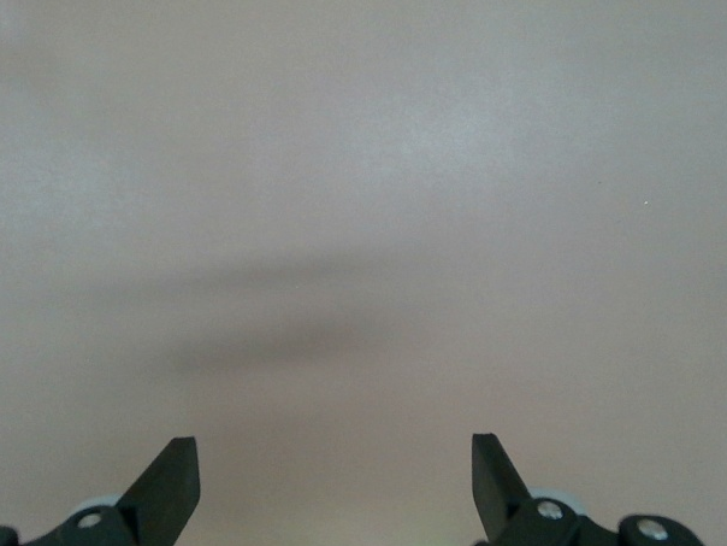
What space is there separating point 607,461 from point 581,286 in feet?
0.856

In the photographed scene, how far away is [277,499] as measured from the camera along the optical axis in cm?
68.6

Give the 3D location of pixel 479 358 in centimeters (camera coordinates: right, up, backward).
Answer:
(15.9, -11.7, -63.5)

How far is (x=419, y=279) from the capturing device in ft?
2.030

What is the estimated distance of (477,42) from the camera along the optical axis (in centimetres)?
56.2

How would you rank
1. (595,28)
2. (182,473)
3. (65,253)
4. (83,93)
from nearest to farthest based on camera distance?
(182,473) → (595,28) → (83,93) → (65,253)

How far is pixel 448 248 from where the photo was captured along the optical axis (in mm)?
610

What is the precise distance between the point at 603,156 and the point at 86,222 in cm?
67.9

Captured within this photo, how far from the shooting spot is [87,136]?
59.9cm

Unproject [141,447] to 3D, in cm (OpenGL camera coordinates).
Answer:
(-32.4, -25.5, -67.7)

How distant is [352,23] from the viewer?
0.563 m

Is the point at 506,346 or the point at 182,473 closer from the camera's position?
the point at 182,473

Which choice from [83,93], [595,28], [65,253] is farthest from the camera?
[65,253]

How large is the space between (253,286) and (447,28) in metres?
0.407

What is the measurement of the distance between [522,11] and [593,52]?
0.328 feet

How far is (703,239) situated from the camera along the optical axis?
595mm

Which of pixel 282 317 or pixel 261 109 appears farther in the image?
pixel 282 317

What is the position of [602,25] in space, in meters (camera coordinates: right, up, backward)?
(0.288, 0.298, -0.553)

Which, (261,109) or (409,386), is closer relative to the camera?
(261,109)

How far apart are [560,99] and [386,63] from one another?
219 millimetres

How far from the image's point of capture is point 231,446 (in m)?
0.672

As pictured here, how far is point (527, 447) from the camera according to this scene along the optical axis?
2.155 feet

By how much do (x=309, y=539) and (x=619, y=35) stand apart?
80.2 centimetres
